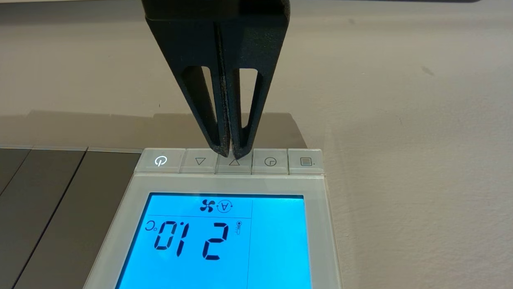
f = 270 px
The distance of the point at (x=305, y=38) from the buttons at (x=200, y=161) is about 163 mm.
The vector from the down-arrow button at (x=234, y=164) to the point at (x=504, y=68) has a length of 211 mm.
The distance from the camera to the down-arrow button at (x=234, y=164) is 122 mm.
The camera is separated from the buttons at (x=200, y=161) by 124 mm.
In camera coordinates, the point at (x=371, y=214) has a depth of 123 mm.
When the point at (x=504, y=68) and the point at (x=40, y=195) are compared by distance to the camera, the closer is the point at (x=40, y=195).
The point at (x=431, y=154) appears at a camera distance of 144 mm.
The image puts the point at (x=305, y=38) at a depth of 233 mm.
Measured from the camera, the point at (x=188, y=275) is 92 mm away.
